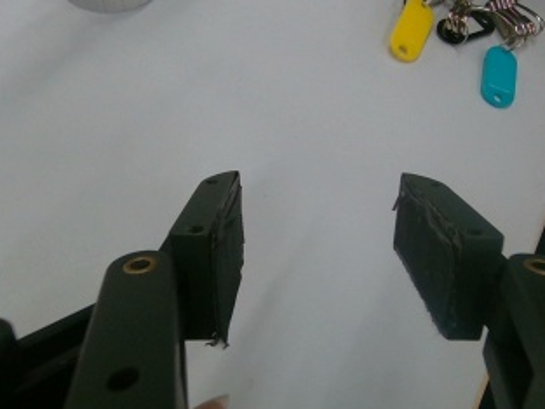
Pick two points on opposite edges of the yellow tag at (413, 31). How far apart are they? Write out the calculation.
Real size ≈ 2.3 cm
Edge pixels: (395, 22), (428, 39)
Size in pixels = √((428 - 395)² + (39 - 22)²) = 37 px
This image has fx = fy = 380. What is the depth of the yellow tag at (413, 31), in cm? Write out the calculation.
Depth = focal length × real size / size in pixels = 380 × 2.3 / 37 = 23.6 cm
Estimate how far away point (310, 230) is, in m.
0.184
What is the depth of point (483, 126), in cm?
22.6
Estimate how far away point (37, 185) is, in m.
0.173
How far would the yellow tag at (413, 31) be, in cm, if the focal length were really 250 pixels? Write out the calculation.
Depth = focal length × real size / size in pixels = 250 × 2.3 / 37 = 15.5 cm
